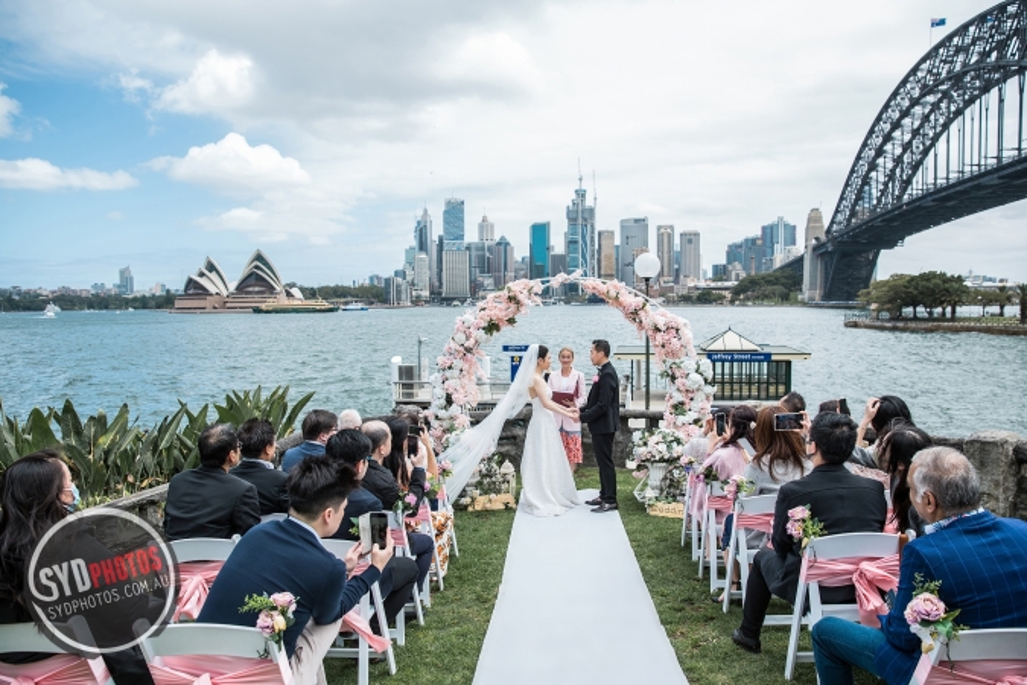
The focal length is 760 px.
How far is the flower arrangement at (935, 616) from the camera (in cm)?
280.5
